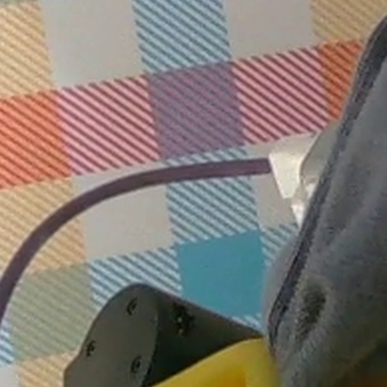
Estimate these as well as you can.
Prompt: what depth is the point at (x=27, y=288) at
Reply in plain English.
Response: Its depth is about 80.8 cm.

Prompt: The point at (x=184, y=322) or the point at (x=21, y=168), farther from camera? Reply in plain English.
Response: Looks like the point at (x=21, y=168).

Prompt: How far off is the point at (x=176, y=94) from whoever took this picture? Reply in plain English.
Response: About 77.5 cm from the camera.

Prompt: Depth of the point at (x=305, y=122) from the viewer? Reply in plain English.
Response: Somewhere near 78.5 cm.

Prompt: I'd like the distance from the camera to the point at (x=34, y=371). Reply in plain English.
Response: It's about 82.4 cm away.

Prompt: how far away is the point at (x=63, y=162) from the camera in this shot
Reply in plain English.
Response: I'd estimate 78.4 cm.

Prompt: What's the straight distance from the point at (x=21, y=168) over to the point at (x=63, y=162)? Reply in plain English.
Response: Around 4.0 cm, point to point.

